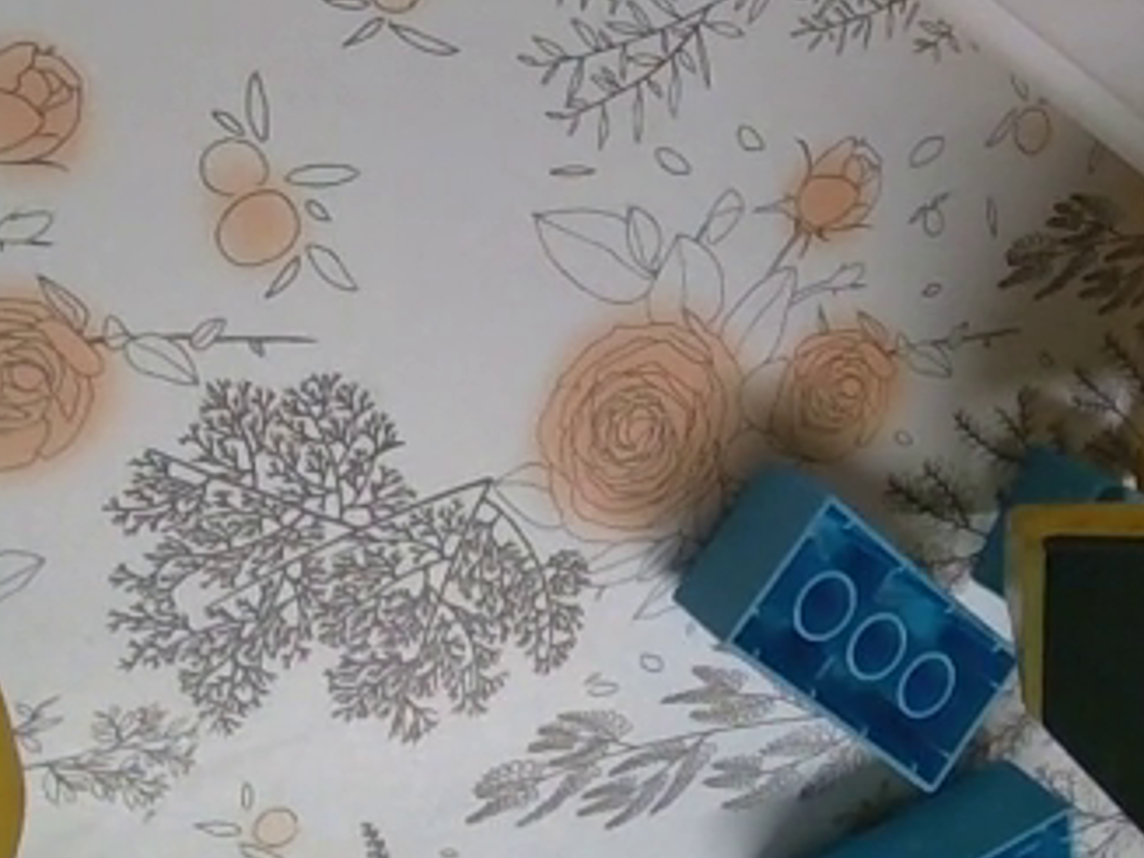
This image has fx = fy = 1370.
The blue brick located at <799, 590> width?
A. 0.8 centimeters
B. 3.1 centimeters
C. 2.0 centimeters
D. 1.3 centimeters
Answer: B
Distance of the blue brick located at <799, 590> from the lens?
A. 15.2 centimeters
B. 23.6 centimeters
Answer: B
